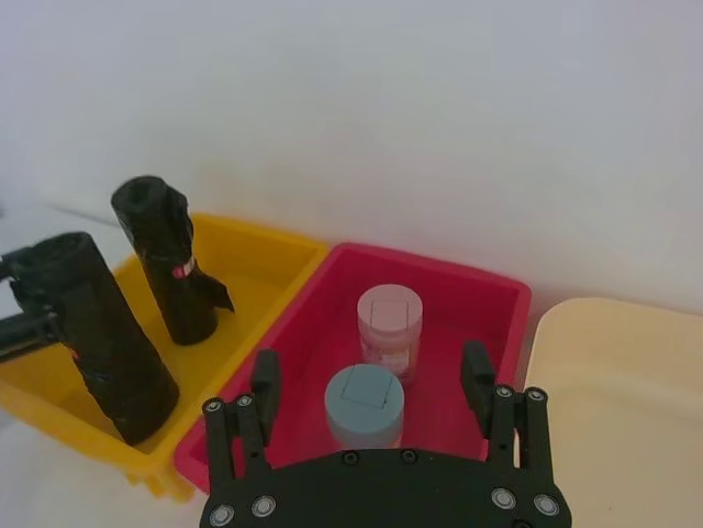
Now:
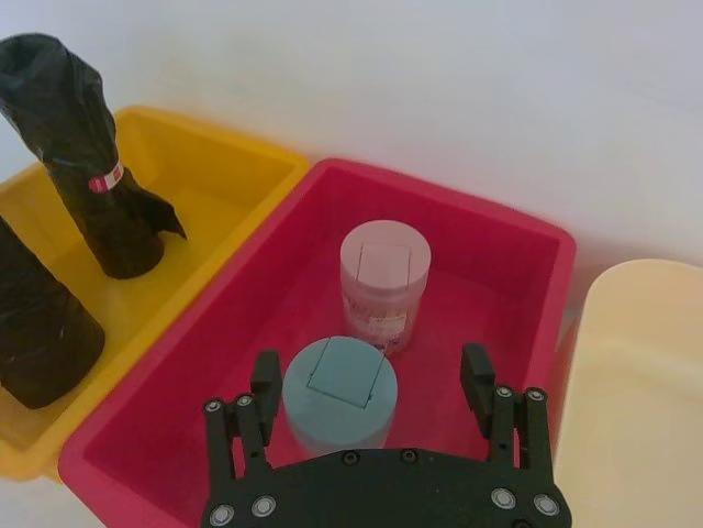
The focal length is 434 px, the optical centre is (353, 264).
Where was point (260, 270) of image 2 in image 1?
[298, 327]
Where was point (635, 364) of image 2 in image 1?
[595, 383]
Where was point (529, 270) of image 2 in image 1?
[502, 315]
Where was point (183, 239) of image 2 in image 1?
[232, 312]
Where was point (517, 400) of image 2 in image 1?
on the gripper
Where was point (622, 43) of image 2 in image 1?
[531, 156]
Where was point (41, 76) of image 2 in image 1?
[153, 203]
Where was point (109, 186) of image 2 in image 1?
[186, 273]
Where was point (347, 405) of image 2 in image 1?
[370, 407]
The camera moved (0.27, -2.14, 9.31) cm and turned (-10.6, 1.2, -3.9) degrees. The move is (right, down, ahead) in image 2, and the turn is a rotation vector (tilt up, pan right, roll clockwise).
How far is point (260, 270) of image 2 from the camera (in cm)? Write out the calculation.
In image 1: (298, 327)
Lens distortion: small
With the camera's turn undone = (298, 327) rotated by (10.6, -1.2, 3.9) degrees = (288, 242)
Parallax in x = 288 - 260 = 28 px
Pixels from centre = 288 - 353 = -65 px
Depth = (focal length × move right - pixels from centre × move ahead) / parallax = (434 × 0.27 - (-65) × 9.31) / 28 = (117.18 - (-605.15)) / 28 = 722.33 / 28 = 25.8 cm
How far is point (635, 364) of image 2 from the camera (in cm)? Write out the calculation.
In image 1: (595, 383)
Lens distortion: small
With the camera's turn undone = (595, 383) rotated by (10.6, -1.2, 3.9) degrees = (569, 314)
Parallax in x = 569 - 635 = -66 px
Pixels from centre = 569 - 353 = 216 px
Depth = (focal length × move right - pixels from centre × move ahead) / parallax = (434 × 0.27 - 216 × 9.31) / (-66) = (117.18 - 2010.96) / (-66) = -1893.78 / (-66) = 28.7 cm
